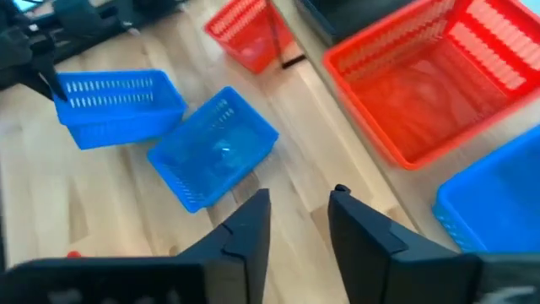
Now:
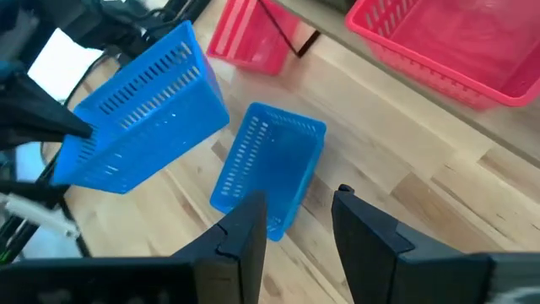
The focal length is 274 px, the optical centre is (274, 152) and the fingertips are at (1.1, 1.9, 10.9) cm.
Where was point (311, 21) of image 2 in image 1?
[302, 44]
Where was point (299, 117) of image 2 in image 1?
[261, 119]
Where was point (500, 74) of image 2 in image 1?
[416, 147]
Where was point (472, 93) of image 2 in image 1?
[388, 151]
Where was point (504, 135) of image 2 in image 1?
[401, 193]
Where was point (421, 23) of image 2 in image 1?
[380, 85]
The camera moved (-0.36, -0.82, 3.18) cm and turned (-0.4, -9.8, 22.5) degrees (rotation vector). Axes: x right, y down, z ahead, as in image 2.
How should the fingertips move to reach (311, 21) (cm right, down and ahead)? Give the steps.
Same point in image 1: (302, 44)
Lens distortion: small
Without the rotation = (302, 44) rotated by (0.4, 9.8, -22.5) degrees = (304, 28)
Disparity in x = 304 − 311 = -7 px, too small to triangulate
Estimated depth ≈ 25.5 cm
Right of the camera = (x − centre x) × depth ÷ focal length = (311 − 274) × 25.5 ÷ 274 = 3.4 cm
Down from the camera = (y − centre y) × depth ÷ focal length = (21 − 152) × 25.5 ÷ 274 = -12.2 cm
From the fingertips = (right, down, depth) − fingertips = (3.4, -12.2, 25.5) − (1.1, 1.9, 10.9) = (2.3, -14.1, 14.6) cm
If I closed now, would that point be between the fingertips? no
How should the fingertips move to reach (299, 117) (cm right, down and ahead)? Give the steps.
Same point in image 1: (261, 119)
Lens distortion: small
Without the rotation = (261, 119) rotated by (0.4, 9.8, -22.5) degrees = (295, 115)
Disparity in x = 295 − 299 = -4 px, too small to triangulate
Estimated depth ≈ 34.0 cm
Right of the camera = (x − centre x) × depth ÷ focal length = (299 − 274) × 34.0 ÷ 274 = 3.1 cm
Down from the camera = (y − centre y) × depth ÷ focal length = (117 − 152) × 34.0 ÷ 274 = -4.3 cm
From the fingertips = (right, down, depth) − fingertips = (3.1, -4.3, 34.0) − (1.1, 1.9, 10.9) = (2.0, -6.2, 23.1) cm
If I closed now, would that point be between the fingertips? no
